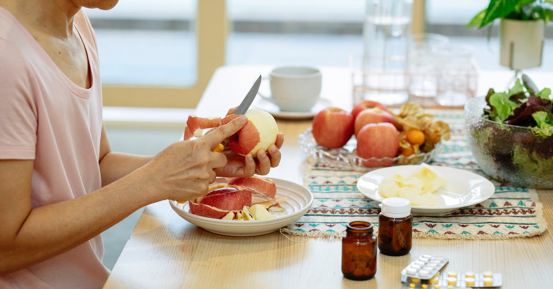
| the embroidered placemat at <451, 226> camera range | 1.46 m |
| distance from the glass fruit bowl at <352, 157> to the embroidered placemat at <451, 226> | 0.31 m |
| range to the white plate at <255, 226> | 1.39 m |
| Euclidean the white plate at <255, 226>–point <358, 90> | 0.82 m |
